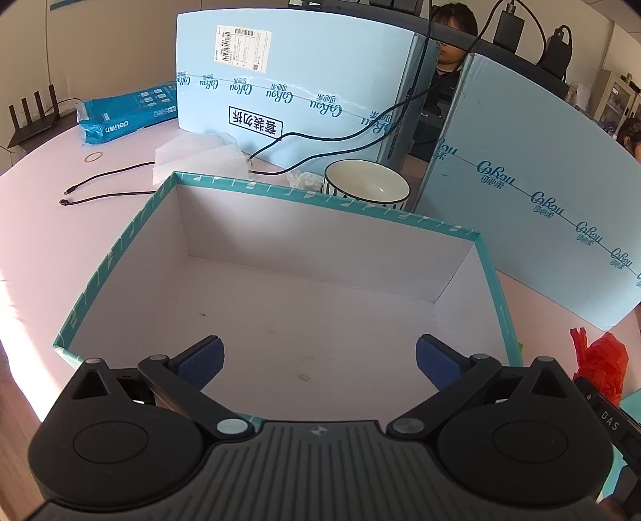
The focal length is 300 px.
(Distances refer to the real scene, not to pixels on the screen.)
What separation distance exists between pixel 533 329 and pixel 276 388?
1.160ft

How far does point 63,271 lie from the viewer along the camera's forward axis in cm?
28.2

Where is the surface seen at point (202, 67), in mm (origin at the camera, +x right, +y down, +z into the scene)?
(-217, -378, 436)

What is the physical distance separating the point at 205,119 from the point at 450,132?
45.5 cm

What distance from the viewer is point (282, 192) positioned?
25.7cm

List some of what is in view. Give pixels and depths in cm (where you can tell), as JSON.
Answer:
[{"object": "red bag", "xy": [601, 361]}, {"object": "teal-rimmed box", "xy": [321, 198], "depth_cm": 25.7}, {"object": "bowl", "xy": [367, 183], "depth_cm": 39.6}]

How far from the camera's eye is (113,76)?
119.3cm

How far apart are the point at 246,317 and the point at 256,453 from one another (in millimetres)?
250

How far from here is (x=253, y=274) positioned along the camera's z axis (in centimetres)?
33.0

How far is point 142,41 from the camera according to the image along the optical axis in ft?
3.949

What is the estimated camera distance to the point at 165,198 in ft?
0.805

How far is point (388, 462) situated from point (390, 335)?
0.265 metres

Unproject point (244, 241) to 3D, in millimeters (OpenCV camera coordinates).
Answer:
(-78, -29, 305)

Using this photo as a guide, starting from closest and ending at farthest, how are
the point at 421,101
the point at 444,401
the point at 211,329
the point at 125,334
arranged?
1. the point at 444,401
2. the point at 125,334
3. the point at 211,329
4. the point at 421,101

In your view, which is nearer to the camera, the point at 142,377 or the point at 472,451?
the point at 472,451

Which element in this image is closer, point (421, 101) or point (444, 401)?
point (444, 401)

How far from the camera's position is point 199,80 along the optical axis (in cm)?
46.0

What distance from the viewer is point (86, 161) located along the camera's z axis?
17.72 inches
